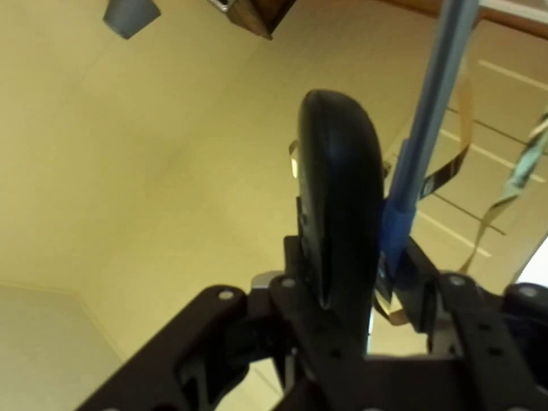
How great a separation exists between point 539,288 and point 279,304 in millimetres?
73

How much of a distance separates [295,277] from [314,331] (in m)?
0.033

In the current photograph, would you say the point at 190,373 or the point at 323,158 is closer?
the point at 190,373

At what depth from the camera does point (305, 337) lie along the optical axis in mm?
94

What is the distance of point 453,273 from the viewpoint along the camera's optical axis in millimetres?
129

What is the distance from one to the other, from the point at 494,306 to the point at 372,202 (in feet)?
0.153

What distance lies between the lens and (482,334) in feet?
0.307

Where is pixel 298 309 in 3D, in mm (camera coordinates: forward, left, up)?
(108, -6, -27)

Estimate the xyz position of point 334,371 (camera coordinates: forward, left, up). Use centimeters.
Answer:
(8.2, -1.2, -3.3)

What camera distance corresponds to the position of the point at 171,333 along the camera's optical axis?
0.101m

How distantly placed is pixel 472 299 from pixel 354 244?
0.039m

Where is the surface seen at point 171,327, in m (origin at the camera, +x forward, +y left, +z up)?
(0.104, 0.025, -0.030)

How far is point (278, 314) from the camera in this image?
11.3 cm

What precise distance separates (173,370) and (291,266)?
60mm

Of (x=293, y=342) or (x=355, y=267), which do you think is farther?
(x=355, y=267)

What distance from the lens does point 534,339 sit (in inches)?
4.56

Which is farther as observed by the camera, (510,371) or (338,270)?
(338,270)

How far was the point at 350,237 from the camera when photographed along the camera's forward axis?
0.453 ft

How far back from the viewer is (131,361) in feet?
0.304

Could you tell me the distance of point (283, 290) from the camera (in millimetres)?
122

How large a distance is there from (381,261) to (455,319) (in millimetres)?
63
